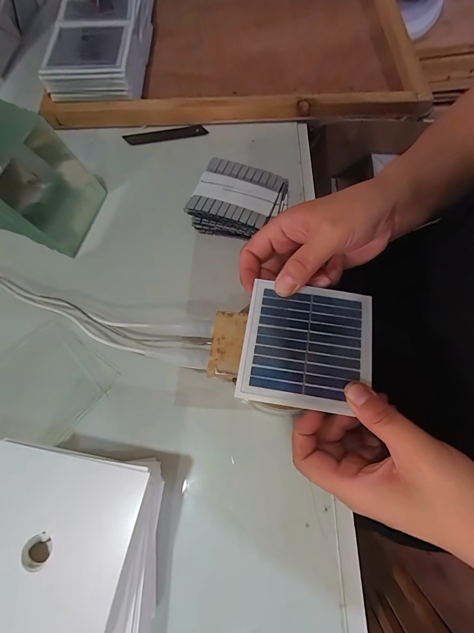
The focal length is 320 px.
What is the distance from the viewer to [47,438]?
10.49 inches

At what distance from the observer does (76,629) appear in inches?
6.46

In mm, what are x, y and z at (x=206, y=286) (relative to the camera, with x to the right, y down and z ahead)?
(-30, -30, 319)

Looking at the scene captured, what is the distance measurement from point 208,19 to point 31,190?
1.238ft

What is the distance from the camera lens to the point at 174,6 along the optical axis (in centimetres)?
48.5

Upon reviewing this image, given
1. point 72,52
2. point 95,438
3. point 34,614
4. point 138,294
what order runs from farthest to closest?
point 72,52, point 138,294, point 95,438, point 34,614

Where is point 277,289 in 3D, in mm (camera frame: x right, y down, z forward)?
(32, -22, 252)

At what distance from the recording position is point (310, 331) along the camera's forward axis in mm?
242

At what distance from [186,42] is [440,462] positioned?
0.59 m

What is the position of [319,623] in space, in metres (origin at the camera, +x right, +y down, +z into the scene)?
(0.056, 0.207, 0.216)

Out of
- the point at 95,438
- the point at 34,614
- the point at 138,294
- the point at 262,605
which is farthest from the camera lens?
the point at 138,294

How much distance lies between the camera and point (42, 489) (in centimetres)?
19.2

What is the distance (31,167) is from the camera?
0.37 meters

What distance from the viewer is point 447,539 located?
0.17 metres

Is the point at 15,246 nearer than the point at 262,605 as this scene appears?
No

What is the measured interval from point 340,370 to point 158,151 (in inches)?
13.55

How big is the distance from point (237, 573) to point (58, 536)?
124mm

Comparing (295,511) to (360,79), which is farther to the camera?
(360,79)

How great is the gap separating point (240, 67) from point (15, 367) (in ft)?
1.62

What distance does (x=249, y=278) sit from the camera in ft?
0.86

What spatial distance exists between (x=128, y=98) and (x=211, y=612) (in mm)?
507

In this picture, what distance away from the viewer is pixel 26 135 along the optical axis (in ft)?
1.07
